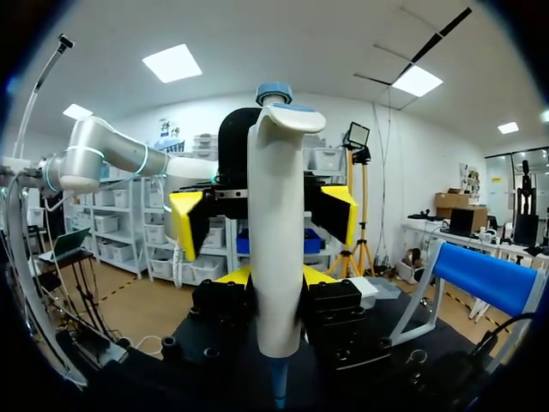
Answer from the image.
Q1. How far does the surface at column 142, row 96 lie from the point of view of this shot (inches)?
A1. around 72.4 in

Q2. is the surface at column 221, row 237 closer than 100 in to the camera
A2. yes

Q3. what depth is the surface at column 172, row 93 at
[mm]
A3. around 2018 mm

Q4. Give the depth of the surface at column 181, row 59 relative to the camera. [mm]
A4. around 1314 mm

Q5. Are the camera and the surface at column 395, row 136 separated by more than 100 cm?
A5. yes

